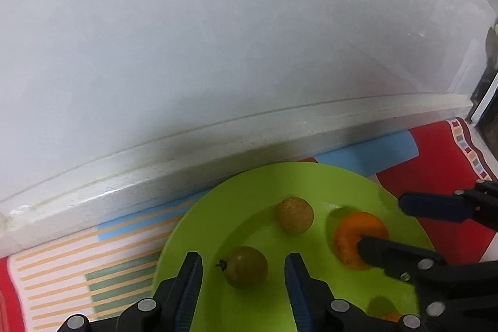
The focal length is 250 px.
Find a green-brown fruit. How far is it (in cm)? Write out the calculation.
Position in the image: (245, 267)
Opposite edges: (227, 282), (263, 254)
Size in pixels = √((263 - 227)² + (282 - 254)²) = 46 px
True size ≈ 2.7 cm
Distance from the camera = focal length × true size / size in pixels = 250 × 2.7 / 46 = 14.7 cm
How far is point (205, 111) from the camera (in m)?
0.153
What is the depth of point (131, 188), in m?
0.159
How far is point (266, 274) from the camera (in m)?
0.152
